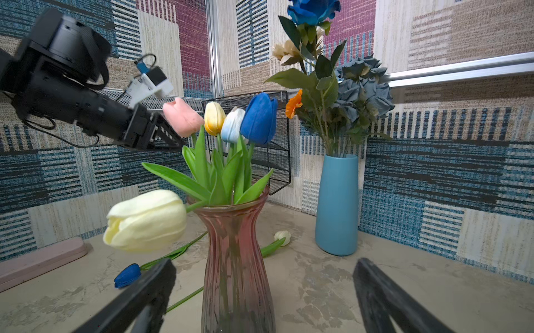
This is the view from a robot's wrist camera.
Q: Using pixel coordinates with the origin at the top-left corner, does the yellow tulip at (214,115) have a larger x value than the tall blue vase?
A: No
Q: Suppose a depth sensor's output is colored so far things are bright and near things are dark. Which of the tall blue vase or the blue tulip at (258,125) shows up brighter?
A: The tall blue vase
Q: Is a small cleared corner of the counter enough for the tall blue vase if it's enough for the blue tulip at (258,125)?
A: No
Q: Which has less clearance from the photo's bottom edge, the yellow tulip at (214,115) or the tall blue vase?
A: The tall blue vase
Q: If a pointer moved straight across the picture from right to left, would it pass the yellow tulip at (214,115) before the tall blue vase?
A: No
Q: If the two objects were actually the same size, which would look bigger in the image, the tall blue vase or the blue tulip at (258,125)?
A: The blue tulip
